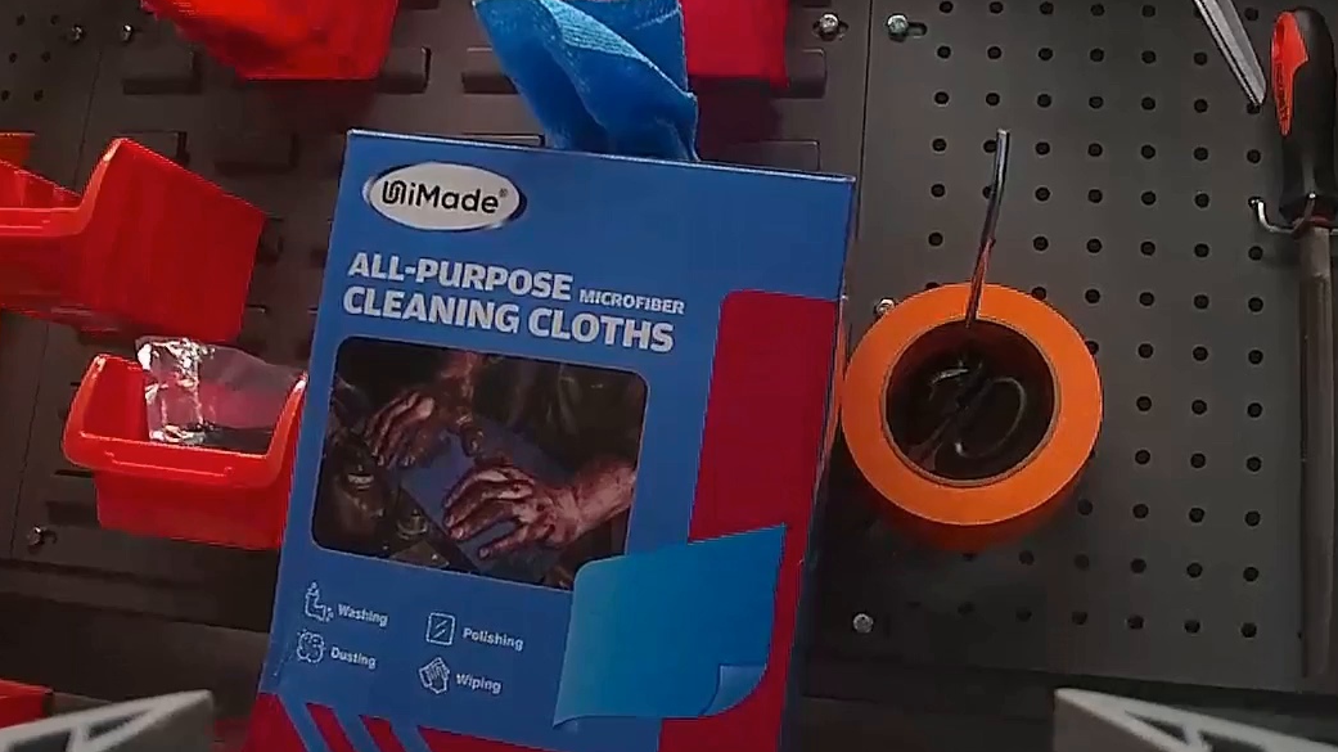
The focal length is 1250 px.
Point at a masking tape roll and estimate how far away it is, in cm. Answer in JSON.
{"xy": [947, 513], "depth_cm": 53.4}
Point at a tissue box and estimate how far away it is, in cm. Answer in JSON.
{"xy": [559, 451], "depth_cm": 41.4}
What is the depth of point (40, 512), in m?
0.690
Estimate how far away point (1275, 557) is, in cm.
55.5
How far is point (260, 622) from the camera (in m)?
0.655
